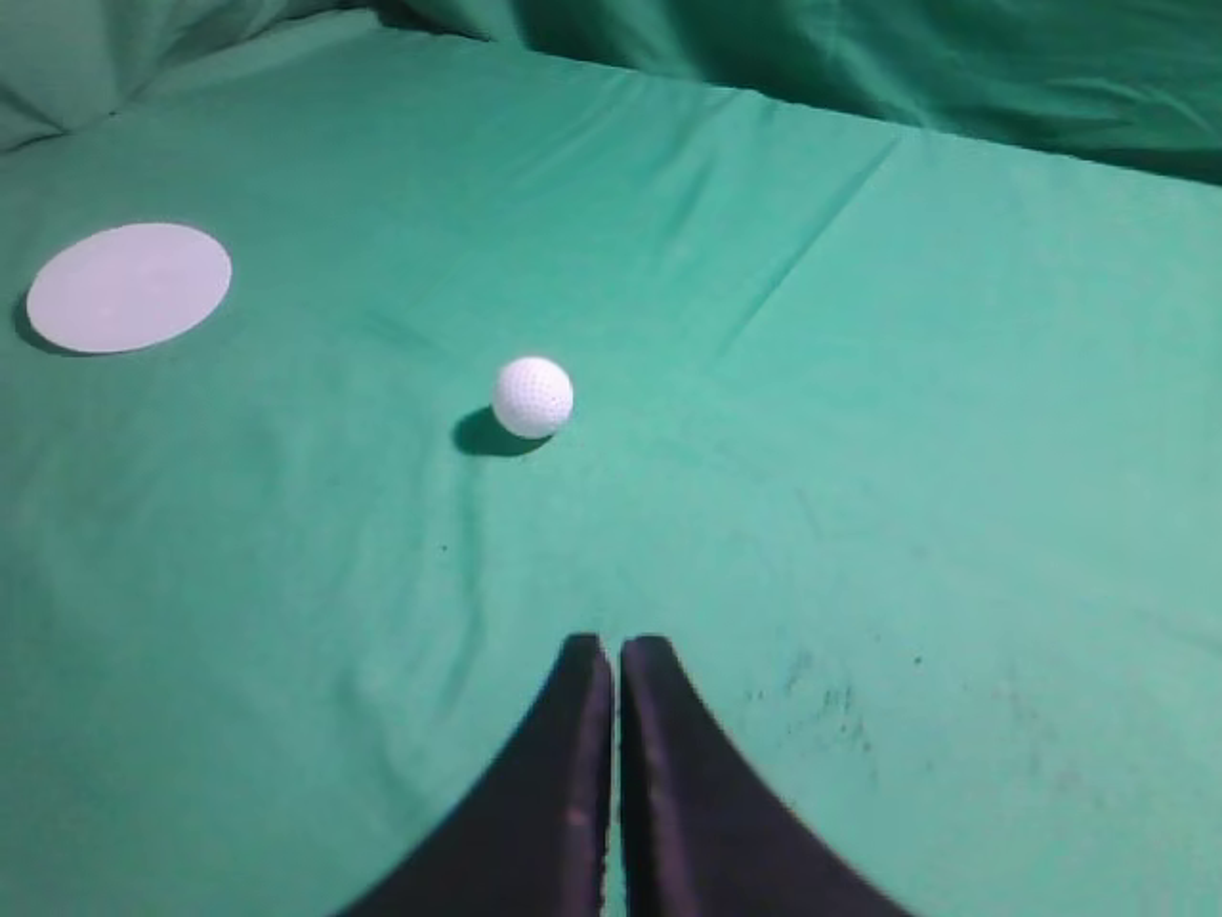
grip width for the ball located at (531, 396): 4 cm
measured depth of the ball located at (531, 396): 44 cm
